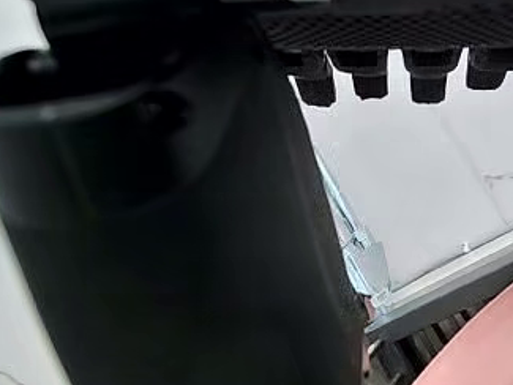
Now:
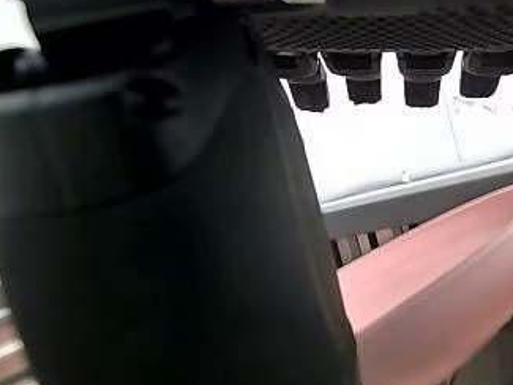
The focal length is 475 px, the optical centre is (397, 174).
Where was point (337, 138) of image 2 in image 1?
[399, 231]
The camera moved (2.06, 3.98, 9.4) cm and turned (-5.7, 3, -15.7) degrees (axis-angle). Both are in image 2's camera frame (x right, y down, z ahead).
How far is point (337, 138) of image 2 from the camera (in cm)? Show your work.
In image 1: (399, 231)
Lens distortion: small
With the camera's turn undone = (399, 231) rotated by (5.7, -3, 15.7) degrees = (365, 179)
Disparity in y = 179 - 138 = 41 px
Pixels from centre = 179 - 174 = 5 px
Depth = (focal length · move down - pixels from centre · move ahead) / disparity = (475 · 3.98 - 5 · 9.4) / 41 = (1890.5 - 47) / 41 = 1843.5 / 41 = 45.0 cm
